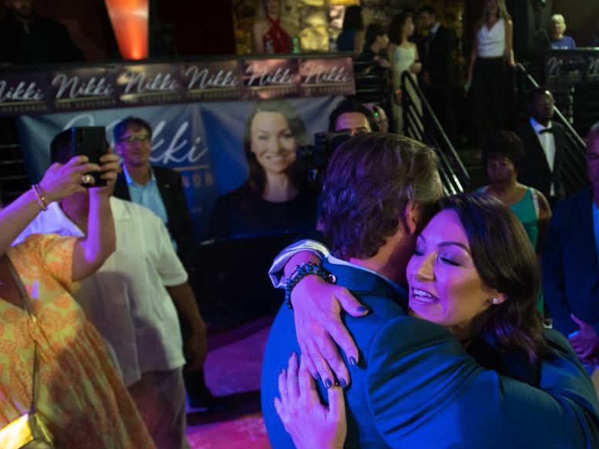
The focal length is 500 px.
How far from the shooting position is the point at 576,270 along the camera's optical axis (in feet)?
8.55

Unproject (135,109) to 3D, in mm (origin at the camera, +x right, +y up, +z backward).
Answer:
(-1721, 1232, -5686)

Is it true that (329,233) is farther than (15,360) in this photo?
No

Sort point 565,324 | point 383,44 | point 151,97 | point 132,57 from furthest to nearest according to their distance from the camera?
point 132,57 > point 383,44 > point 151,97 > point 565,324

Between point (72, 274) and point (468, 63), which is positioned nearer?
point (72, 274)

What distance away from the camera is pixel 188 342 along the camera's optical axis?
3.47 m

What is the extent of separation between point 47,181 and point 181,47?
8.86 meters

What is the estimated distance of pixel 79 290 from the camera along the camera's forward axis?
2.82m

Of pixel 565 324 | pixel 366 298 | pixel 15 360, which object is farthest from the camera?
pixel 565 324

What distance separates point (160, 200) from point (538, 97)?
4.27 metres

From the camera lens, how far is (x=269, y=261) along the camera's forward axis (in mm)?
6343

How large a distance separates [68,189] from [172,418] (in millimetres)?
1476

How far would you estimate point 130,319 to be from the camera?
284 centimetres

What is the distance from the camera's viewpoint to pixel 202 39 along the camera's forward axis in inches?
406

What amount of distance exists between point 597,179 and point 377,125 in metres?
1.57

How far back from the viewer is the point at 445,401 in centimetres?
90

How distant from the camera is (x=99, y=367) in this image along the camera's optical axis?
92.9 inches

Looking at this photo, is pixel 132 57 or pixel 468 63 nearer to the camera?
pixel 132 57

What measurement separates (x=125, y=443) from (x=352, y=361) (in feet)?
5.80

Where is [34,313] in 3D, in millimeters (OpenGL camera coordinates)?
(-1048, -361, -2196)

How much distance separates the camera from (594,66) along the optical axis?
7124 millimetres

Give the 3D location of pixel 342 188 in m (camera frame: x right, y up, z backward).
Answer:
(0.11, 0.09, -1.27)

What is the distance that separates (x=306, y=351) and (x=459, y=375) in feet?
1.15
